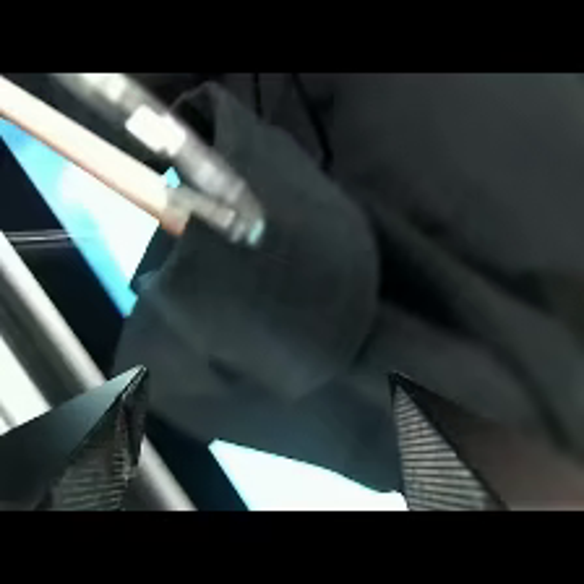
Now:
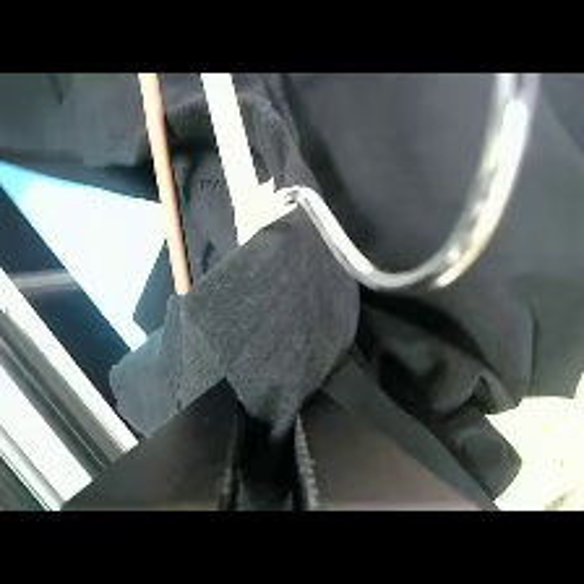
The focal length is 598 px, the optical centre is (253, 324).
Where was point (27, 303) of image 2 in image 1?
[21, 261]
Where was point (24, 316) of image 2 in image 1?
[17, 274]
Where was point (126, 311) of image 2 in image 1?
[123, 277]
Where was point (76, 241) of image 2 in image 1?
[76, 200]
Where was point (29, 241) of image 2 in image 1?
[27, 196]
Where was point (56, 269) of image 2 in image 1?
[53, 228]
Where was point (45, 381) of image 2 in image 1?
[35, 343]
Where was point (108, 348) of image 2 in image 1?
[101, 314]
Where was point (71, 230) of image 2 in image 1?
[71, 188]
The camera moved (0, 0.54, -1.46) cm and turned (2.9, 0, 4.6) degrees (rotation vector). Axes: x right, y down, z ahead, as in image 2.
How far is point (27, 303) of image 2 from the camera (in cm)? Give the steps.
Match in image 1: (21, 261)
Lens distortion: small
Corrected for the turn = (21, 261) rotated by (-2.9, 0, -4.6) degrees = (19, 310)
Parallax in x = 19 - 27 = -8 px, too small to triangulate
Depth by eye ≈ 42.3 cm
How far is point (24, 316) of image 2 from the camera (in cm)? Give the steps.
Match in image 1: (17, 274)
Lens distortion: small
Corrected for the turn = (17, 274) rotated by (-2.9, 0, -4.6) degrees = (15, 323)
Parallax in x = 15 - 24 = -9 px, too small to triangulate
Depth by eye ≈ 42.4 cm
